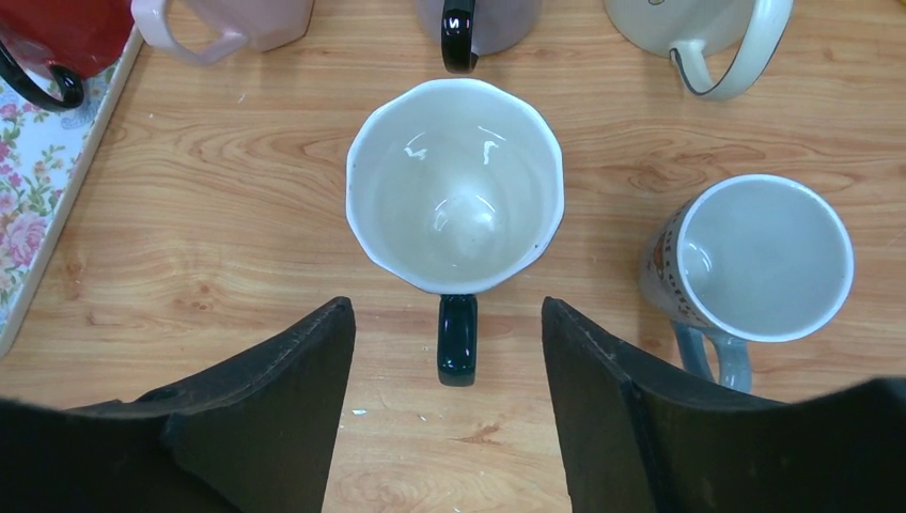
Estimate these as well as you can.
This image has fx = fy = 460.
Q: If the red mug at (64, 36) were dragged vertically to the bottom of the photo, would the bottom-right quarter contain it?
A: No.
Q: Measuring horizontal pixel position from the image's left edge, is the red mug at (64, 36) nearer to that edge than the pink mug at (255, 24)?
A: Yes.
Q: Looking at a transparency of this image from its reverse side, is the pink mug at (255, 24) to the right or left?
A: Right.
